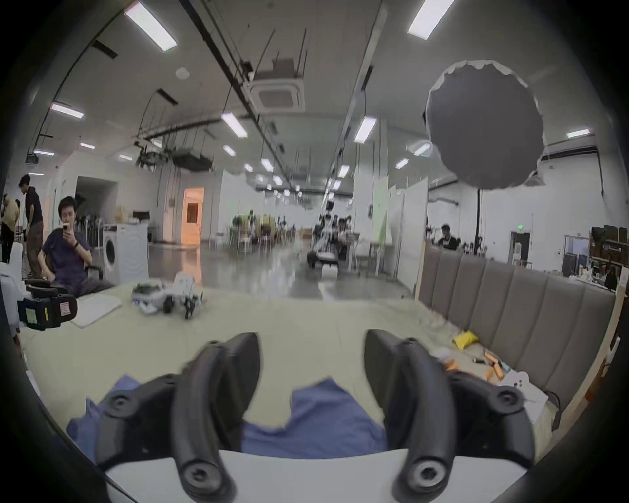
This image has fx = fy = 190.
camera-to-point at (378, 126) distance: 5.26 m
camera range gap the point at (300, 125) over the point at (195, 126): 1.96 m
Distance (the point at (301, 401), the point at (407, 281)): 2.94 m
